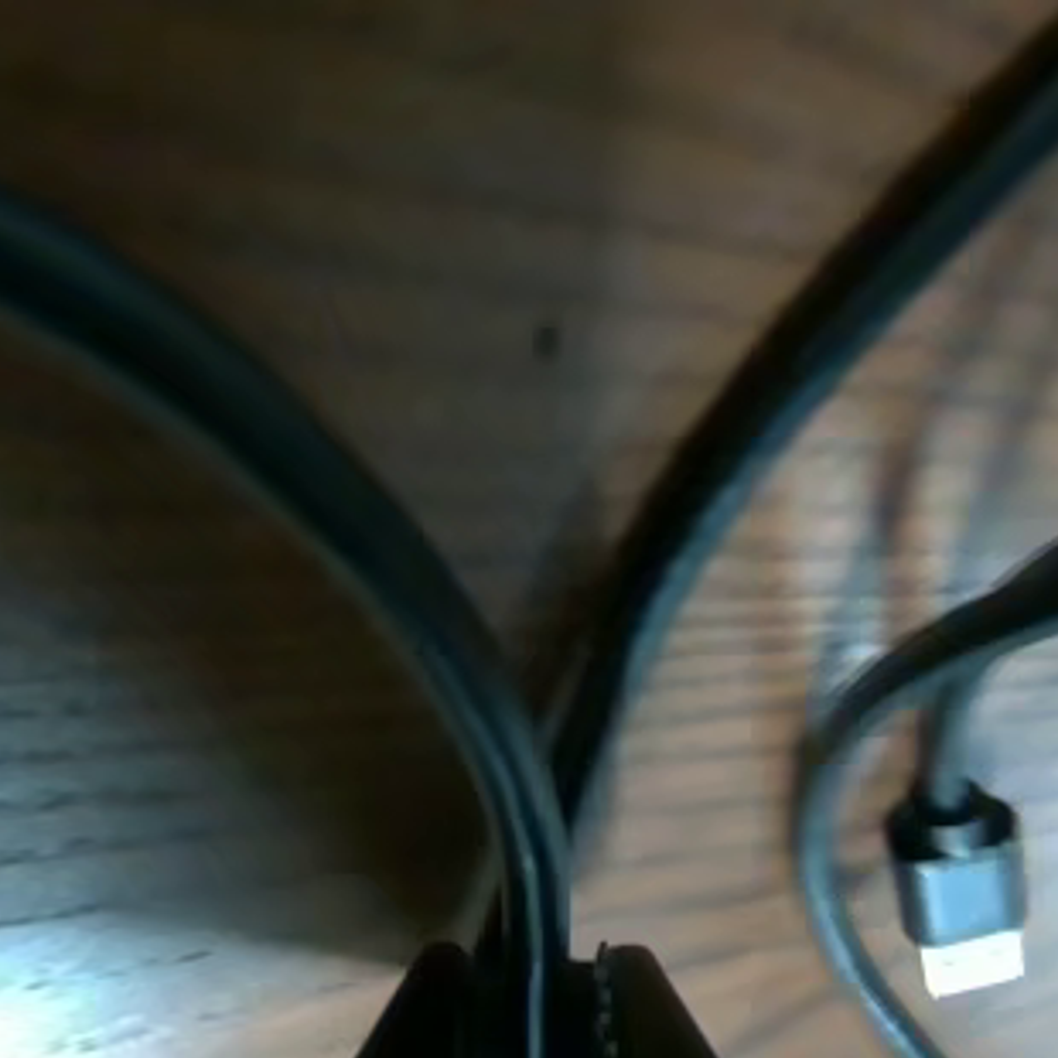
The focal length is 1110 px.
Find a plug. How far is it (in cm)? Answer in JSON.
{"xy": [953, 841], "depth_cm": 13.5}
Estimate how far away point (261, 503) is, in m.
0.060
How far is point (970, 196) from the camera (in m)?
0.072
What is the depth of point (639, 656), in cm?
8.6
